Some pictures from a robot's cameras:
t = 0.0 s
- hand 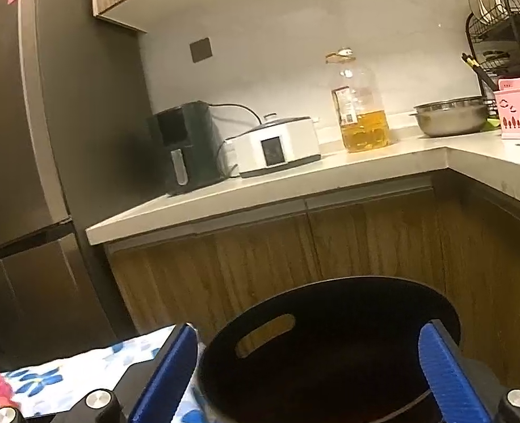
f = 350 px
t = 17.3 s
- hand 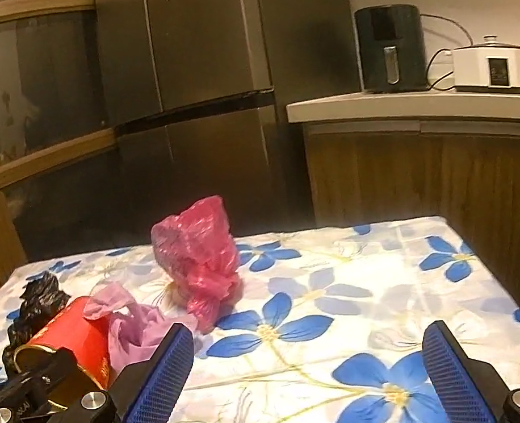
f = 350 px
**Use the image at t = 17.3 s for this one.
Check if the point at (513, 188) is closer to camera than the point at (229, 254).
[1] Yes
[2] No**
2

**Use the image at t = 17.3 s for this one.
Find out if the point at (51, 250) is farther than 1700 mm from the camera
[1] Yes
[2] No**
2

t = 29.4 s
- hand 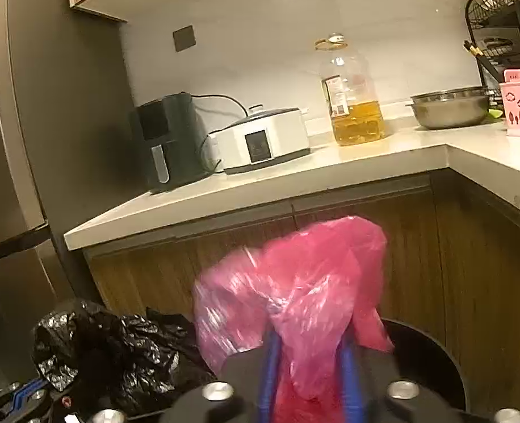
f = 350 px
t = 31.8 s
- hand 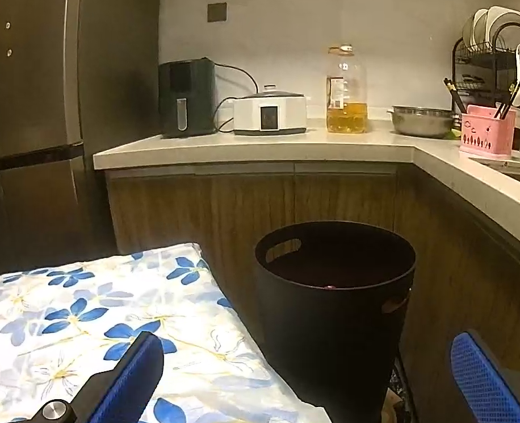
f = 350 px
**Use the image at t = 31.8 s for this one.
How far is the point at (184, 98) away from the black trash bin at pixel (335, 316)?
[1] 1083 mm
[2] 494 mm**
1

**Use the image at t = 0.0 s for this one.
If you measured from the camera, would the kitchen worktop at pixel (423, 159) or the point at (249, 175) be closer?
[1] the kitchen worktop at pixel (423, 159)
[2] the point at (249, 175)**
1

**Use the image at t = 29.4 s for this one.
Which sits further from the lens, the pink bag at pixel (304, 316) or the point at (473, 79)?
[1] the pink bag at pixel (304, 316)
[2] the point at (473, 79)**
2

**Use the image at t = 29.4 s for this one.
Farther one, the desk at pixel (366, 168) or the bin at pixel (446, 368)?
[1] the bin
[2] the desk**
2

